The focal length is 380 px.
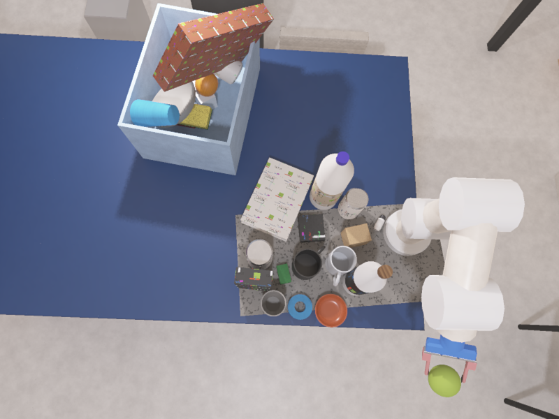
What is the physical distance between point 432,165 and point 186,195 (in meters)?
1.60

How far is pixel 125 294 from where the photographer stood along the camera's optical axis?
1103 mm

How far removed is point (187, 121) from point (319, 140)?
0.42 metres

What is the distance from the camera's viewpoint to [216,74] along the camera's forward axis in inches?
45.17

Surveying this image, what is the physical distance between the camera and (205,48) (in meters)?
0.92

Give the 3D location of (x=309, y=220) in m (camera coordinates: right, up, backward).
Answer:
(0.090, -0.033, -1.154)

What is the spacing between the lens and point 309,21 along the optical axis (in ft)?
8.14

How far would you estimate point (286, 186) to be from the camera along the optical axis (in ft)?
3.85

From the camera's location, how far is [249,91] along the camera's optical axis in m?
1.18

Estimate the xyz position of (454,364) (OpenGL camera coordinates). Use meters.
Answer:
(0.895, -0.795, -1.953)

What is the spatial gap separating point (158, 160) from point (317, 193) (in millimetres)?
516

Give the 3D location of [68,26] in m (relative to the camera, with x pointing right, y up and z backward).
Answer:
(-1.326, 1.154, -2.403)

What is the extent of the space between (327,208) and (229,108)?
467 millimetres

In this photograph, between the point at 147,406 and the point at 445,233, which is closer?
the point at 445,233

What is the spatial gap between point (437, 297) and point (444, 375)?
0.24 metres

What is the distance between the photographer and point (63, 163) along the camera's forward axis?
3.942 feet

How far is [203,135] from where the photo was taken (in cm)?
124.1

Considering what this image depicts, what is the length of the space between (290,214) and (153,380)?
128.3cm

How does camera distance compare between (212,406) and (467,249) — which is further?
(212,406)

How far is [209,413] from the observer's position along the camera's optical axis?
1850 millimetres

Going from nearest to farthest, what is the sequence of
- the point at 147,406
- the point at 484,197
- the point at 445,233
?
the point at 484,197 → the point at 445,233 → the point at 147,406

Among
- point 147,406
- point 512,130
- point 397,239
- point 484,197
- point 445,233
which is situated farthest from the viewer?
point 512,130
